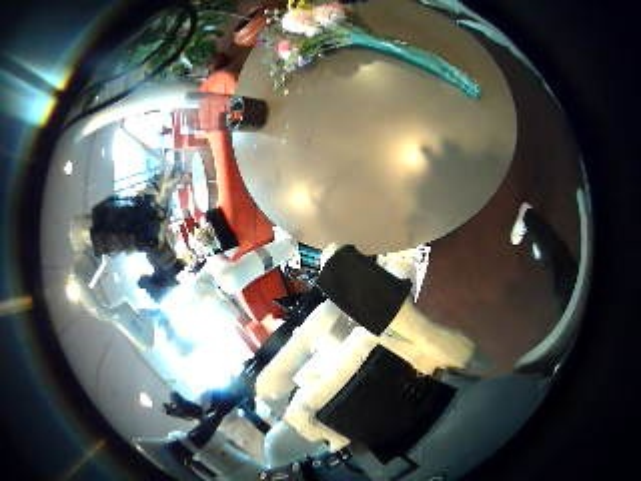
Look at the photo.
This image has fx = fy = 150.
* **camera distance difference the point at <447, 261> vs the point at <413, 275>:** 19.3 inches
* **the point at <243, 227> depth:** 45.9 inches
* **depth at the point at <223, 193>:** 40.0 inches
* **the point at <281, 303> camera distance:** 21.0 inches
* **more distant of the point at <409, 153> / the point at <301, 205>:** The point at <301, 205>
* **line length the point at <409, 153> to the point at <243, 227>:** 47.6 inches
